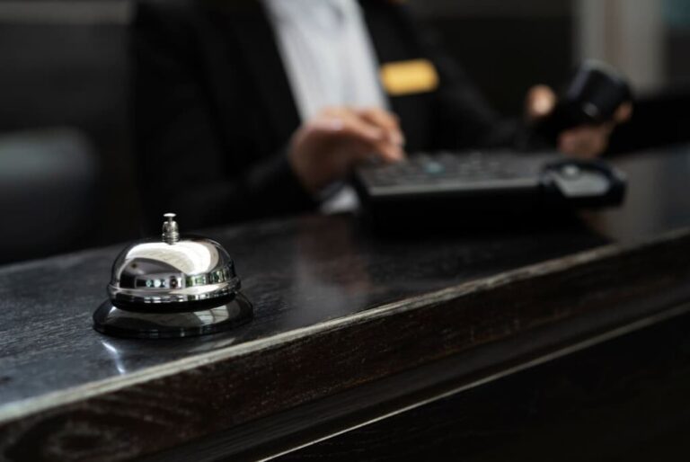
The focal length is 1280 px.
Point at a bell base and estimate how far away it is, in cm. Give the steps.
Pixel: (171, 320)
Opposite edges: (93, 325), (252, 316)
Size in the image = √((252 − 93)² + (325 − 316)²) = 159 px
Physical size ≈ 8.5 cm
Distance = focal length × physical size / size in the image = 1280 × 8.5 / 159 = 68.4 cm
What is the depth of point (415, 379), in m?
0.748
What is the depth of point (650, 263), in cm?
86.3
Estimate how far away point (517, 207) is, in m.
0.928
